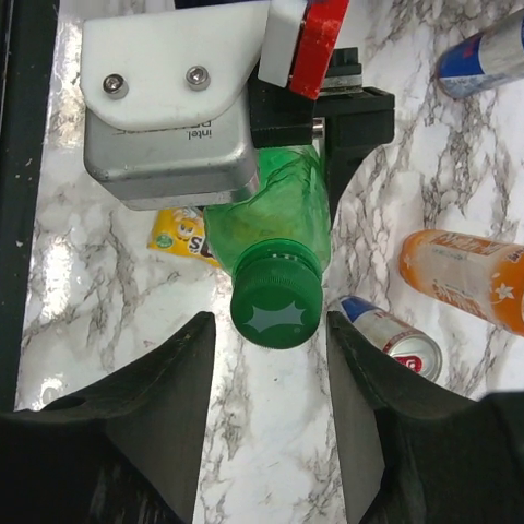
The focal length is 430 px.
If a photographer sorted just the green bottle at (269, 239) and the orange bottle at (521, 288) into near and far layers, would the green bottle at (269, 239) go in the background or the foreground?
the foreground
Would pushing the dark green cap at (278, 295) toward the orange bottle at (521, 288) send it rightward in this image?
yes
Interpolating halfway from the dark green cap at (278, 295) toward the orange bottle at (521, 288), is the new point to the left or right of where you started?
right
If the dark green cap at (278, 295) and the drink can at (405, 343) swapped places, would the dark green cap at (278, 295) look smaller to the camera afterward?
yes
